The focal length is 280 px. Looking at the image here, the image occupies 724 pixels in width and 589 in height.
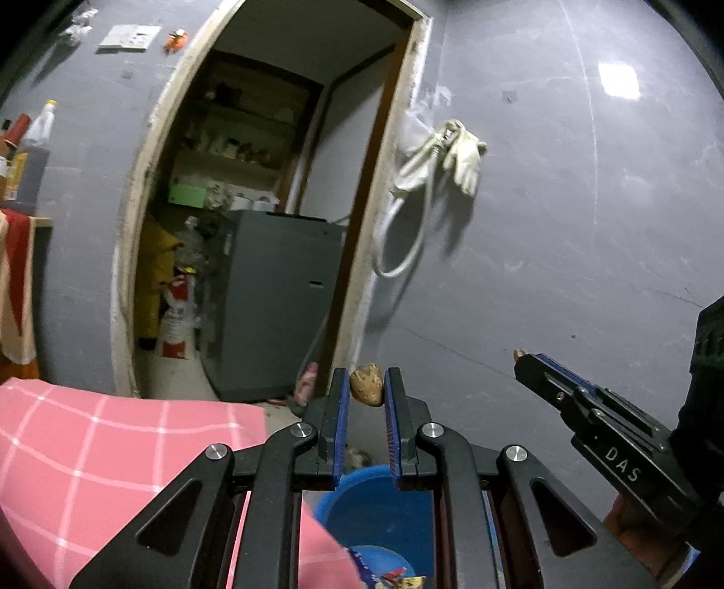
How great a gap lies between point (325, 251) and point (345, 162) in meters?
0.57

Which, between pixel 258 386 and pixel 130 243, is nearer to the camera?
pixel 130 243

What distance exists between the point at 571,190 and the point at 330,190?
125.9 cm

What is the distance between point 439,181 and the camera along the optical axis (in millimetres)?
833

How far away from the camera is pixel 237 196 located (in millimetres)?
1690

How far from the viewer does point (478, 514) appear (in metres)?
0.05

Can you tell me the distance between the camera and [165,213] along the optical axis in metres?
1.36

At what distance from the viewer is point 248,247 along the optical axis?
0.98 metres

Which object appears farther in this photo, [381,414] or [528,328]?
[381,414]

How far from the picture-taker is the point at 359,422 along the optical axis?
3.405 feet

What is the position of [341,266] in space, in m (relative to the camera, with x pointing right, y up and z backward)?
(-0.080, 0.137, -0.979)

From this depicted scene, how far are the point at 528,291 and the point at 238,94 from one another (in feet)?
7.09

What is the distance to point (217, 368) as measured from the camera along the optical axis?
42.32 inches

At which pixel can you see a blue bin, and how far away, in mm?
[376,503], 431 mm

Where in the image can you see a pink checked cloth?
(100, 444)

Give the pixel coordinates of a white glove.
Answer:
[462, 154]

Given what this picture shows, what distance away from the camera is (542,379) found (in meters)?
0.13

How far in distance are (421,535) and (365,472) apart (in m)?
0.22

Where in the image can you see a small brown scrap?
[368, 386]

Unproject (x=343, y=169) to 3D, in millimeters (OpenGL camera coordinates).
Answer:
(-113, 741, -1391)

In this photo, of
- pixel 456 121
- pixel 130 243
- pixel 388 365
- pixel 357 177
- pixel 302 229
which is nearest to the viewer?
pixel 130 243
